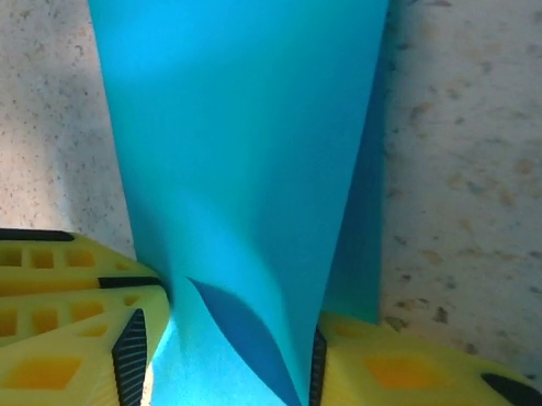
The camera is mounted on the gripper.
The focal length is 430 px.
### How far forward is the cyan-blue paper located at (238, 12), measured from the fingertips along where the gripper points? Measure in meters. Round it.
0.04 meters

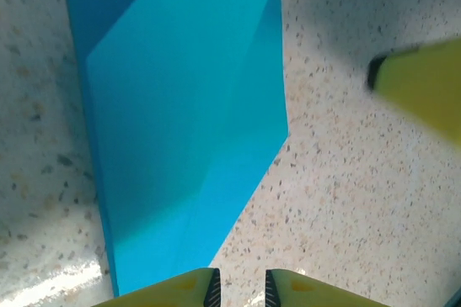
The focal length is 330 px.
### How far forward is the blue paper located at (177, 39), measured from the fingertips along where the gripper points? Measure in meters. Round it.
0.07 meters

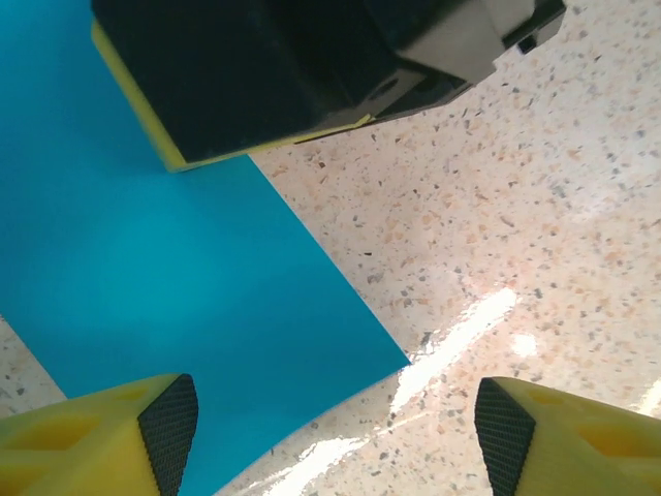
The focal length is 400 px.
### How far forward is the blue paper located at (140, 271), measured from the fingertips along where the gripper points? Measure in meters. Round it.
0.04 meters

